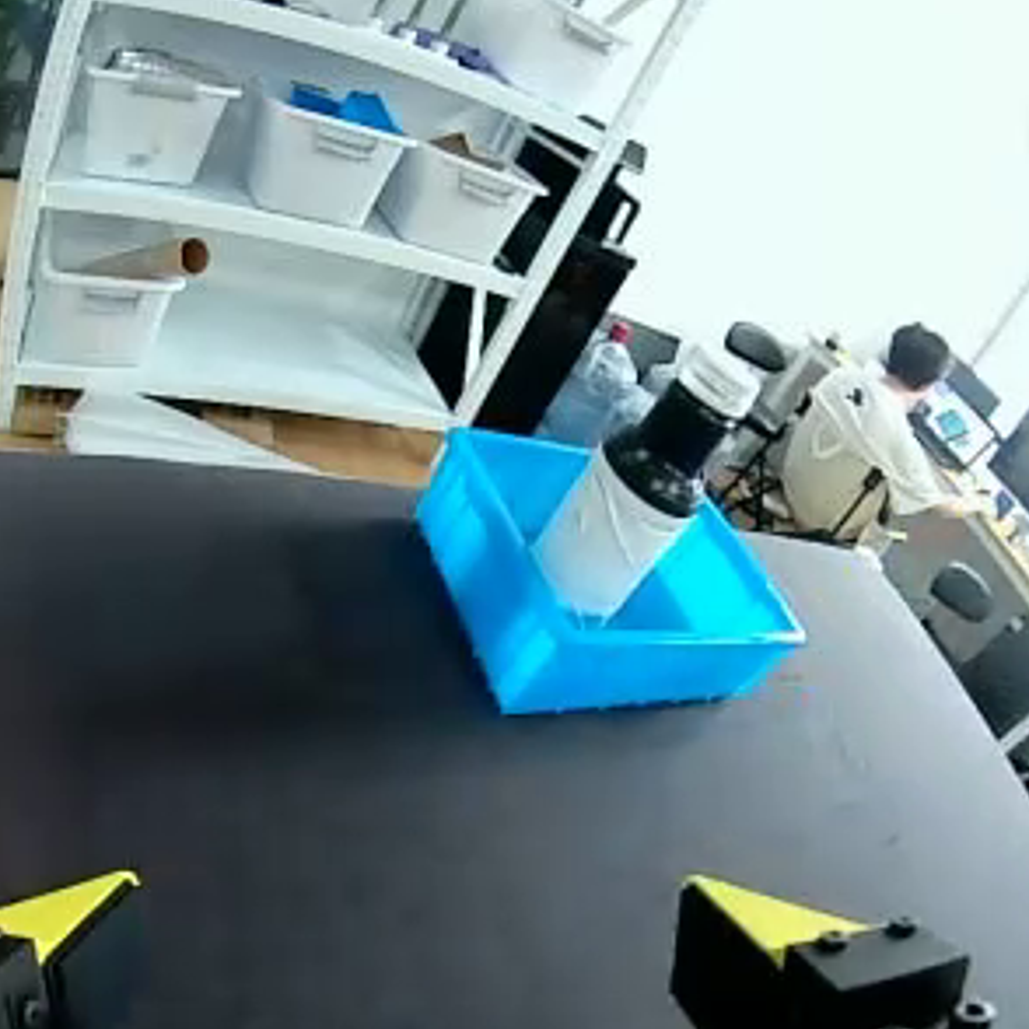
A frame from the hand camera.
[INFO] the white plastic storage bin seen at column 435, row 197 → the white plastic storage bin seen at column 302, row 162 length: 28.7 cm
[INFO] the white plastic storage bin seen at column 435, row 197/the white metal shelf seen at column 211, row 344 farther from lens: the white metal shelf
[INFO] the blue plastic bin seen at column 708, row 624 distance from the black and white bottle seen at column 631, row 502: 20.1 cm
